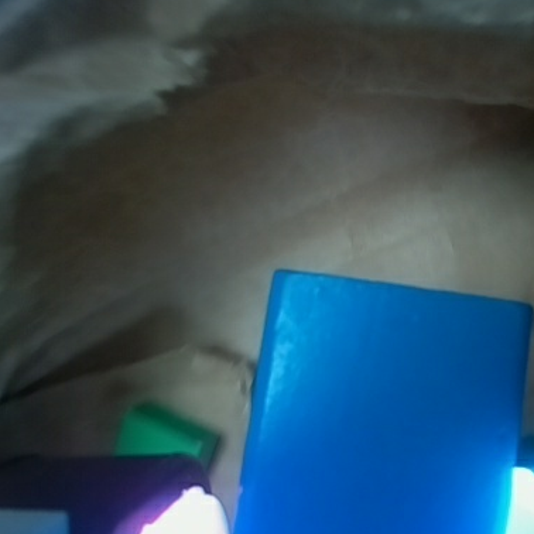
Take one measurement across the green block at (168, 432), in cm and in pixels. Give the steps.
True size ≈ 3.3 cm
Edges: (122, 428), (217, 438)
Size in pixels = √((217 - 122)² + (438 - 428)²) = 96 px
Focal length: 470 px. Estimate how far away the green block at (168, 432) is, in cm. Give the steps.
Depth = focal length × true size / size in pixels = 470 × 3.3 / 96 = 16.2 cm
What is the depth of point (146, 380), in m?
0.17
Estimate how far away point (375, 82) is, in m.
0.10
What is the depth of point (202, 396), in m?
0.16
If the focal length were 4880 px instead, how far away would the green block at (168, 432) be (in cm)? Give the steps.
Depth = focal length × true size / size in pixels = 4880 × 3.3 / 96 = 167.8 cm
